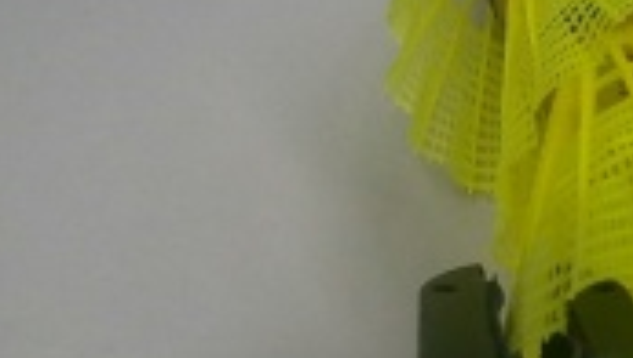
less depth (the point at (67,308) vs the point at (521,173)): The point at (521,173).
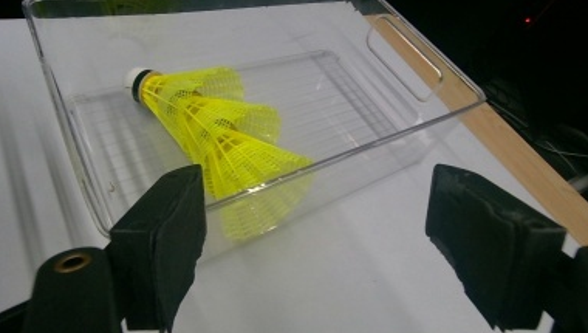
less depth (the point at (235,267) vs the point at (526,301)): The point at (526,301).
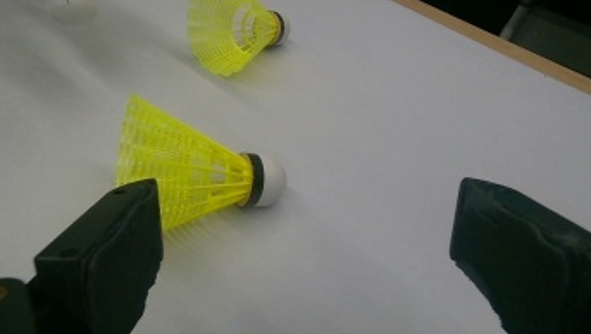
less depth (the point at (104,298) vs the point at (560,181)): The point at (104,298).
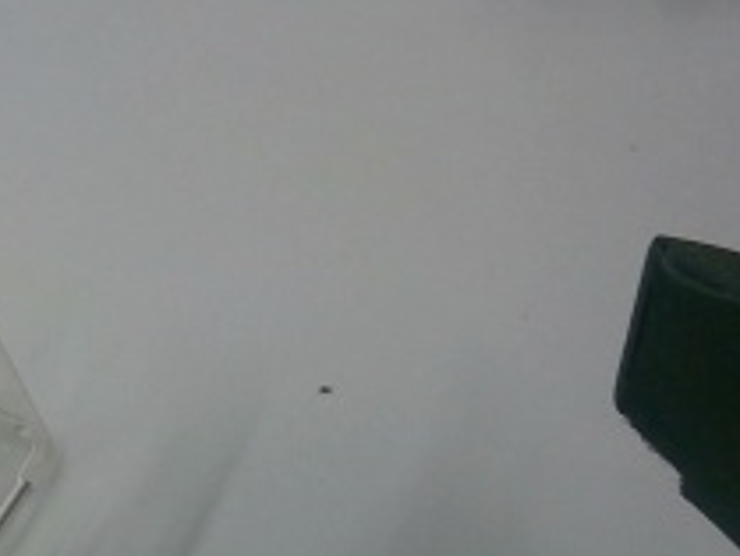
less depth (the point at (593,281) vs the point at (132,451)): The point at (132,451).
